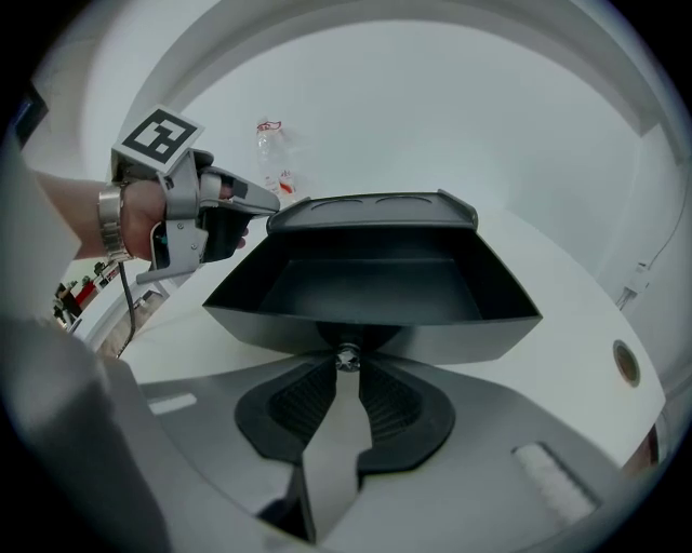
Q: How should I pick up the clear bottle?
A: Grip it gently around its body
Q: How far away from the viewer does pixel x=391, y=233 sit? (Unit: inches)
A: 6.9 inches
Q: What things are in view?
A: Open black box, plastic bottle, white table, hand-held gripper, wristwatch, square marker
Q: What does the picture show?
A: A fisheye view of an open black box on a white table, with a clear bottle behind it and a person's hand holding a gripper device on the left.
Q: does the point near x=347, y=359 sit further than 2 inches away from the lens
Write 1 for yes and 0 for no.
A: 1
